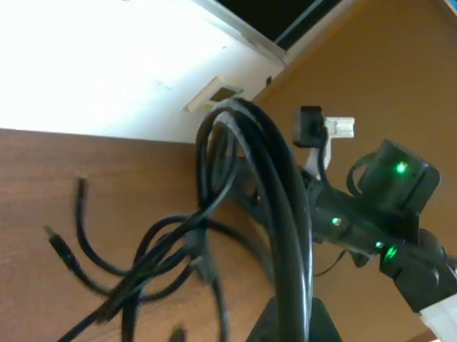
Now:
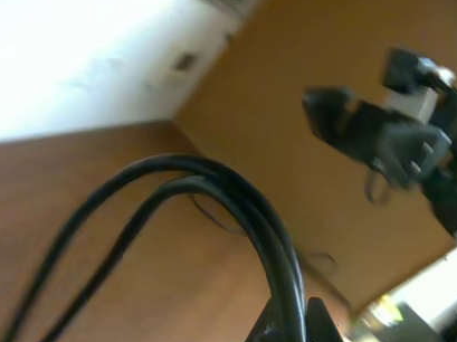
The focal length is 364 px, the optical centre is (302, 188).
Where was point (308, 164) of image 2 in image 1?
hidden
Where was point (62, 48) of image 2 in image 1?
[114, 62]
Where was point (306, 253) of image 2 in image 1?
hidden
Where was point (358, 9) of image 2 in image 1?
[391, 72]
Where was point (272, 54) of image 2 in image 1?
[306, 101]
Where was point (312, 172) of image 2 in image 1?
hidden
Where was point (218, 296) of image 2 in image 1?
[199, 313]
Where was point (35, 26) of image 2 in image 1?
[95, 40]
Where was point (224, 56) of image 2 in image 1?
[264, 97]
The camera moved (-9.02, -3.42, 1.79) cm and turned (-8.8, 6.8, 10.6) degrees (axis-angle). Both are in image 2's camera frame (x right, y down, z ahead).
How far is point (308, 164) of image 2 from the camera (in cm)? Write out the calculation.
In image 1: hidden, so can't triangulate
Estimated depth ≈ 105.9 cm
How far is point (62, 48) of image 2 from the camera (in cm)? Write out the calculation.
In image 1: (114, 62)
Lens distortion: small
Without the rotation = (114, 62) rotated by (8.8, -6.8, -10.6) degrees = (12, 30)
Shift in x = 12 - 62 = -50 px
Pixels from centre = 12 - 302 = -290 px
Depth = (focal length · move right - pixels from centre · move ahead) / shift = (364 · (-9.02) - (-290) · 1.79) / (-50) = (-3283.28 - (-519.1)) / (-50) = -2764.18 / (-50) = 55.3 cm
